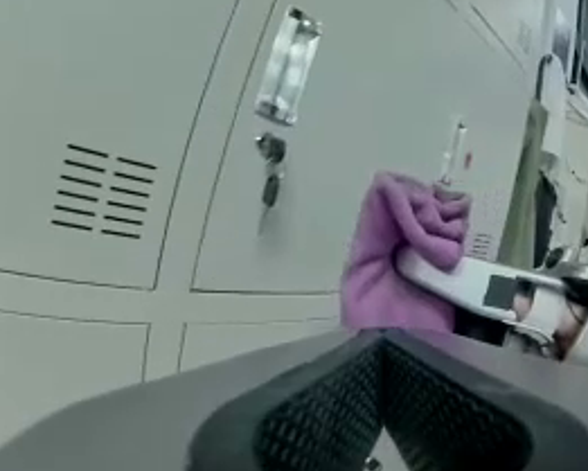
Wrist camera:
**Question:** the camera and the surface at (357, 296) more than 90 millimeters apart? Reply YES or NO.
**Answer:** YES.

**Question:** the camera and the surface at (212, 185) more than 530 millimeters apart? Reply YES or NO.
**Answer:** NO.

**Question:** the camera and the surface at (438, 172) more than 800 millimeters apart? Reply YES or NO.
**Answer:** NO.

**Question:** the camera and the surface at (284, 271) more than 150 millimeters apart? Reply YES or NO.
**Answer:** YES.

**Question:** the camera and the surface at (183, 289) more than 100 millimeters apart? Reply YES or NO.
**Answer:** YES.

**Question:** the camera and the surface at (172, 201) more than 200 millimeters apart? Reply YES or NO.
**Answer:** YES.

